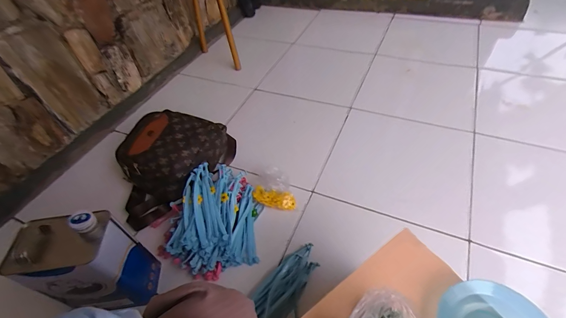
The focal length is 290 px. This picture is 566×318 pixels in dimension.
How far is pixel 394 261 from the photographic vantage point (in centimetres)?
42.9

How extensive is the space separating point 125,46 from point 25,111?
0.355m

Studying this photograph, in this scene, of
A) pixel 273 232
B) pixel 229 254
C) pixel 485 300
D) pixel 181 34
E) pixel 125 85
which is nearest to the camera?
pixel 485 300

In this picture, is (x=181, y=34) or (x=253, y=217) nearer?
(x=253, y=217)

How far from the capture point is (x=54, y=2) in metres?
0.810

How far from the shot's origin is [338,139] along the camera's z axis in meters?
0.925

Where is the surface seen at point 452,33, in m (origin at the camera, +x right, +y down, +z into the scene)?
(0.756, -0.560, 1.289)

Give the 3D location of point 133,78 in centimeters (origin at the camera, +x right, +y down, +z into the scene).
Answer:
(-54.0, -29.3, 104.4)

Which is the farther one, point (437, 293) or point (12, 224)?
point (12, 224)

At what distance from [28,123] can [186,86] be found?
20.63 inches

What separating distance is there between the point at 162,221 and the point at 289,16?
1.229 metres

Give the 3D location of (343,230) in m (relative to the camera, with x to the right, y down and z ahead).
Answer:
(0.156, 0.184, 0.746)

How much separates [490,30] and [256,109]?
1124 mm

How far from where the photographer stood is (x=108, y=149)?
1.001 m

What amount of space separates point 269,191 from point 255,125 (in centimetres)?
33.2

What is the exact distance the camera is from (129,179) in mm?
813

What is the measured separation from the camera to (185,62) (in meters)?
1.291

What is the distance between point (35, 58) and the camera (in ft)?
2.600

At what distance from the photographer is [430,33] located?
1.310m

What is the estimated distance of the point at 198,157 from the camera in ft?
2.540

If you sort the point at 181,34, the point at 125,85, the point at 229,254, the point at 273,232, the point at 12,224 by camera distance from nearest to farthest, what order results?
the point at 229,254 < the point at 273,232 < the point at 12,224 < the point at 125,85 < the point at 181,34

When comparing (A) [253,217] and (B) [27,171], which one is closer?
(A) [253,217]

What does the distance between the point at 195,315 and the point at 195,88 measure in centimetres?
100.1
